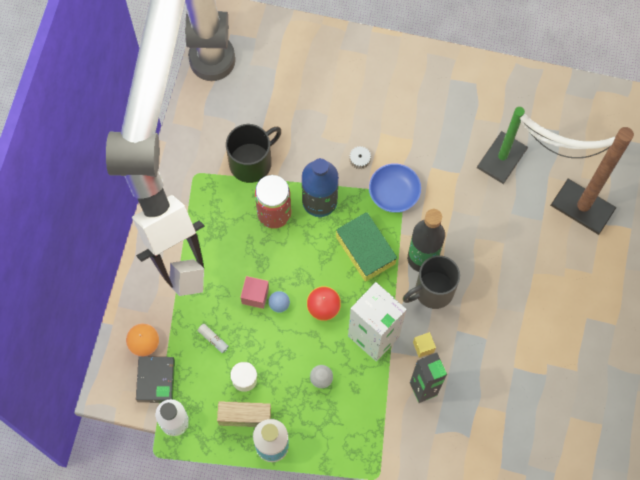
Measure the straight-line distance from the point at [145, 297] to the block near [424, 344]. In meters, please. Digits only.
0.54
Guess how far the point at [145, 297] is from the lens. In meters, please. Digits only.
2.34
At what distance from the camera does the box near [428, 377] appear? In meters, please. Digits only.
2.11
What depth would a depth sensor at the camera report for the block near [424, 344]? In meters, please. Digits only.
2.27
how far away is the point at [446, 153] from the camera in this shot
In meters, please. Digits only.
2.44
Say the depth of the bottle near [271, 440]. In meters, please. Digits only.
2.11
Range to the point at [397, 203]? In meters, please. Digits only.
2.40
